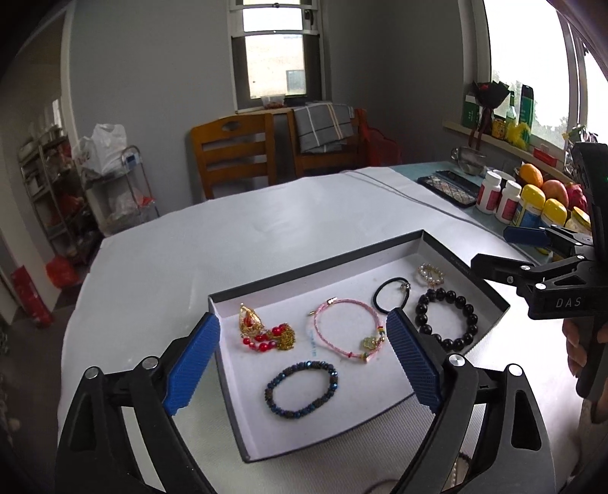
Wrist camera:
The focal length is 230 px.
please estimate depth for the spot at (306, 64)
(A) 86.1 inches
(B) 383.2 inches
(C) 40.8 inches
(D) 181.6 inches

C

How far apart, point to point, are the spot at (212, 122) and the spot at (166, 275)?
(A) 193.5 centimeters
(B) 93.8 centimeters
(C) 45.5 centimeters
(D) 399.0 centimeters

B

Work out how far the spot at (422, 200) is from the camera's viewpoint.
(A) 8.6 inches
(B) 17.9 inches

B

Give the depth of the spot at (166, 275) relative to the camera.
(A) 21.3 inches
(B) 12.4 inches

B

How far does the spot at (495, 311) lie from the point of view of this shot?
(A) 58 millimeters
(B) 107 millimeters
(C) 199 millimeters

C

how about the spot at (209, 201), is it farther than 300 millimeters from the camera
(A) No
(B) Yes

B

